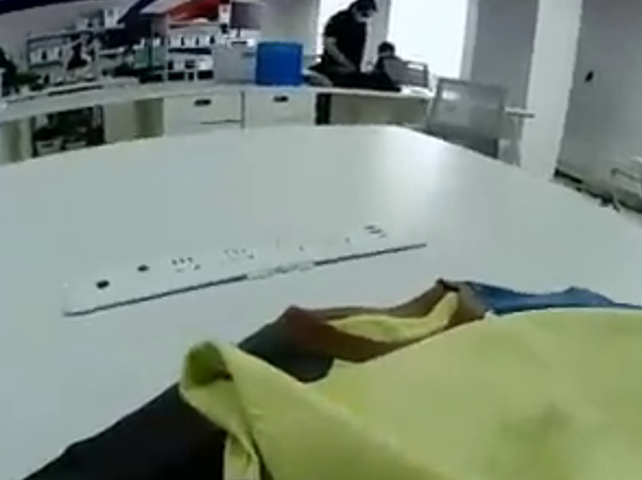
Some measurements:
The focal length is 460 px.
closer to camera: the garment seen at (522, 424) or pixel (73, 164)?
The garment seen at (522, 424)

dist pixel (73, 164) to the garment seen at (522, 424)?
691 mm

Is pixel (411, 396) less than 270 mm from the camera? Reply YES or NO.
YES

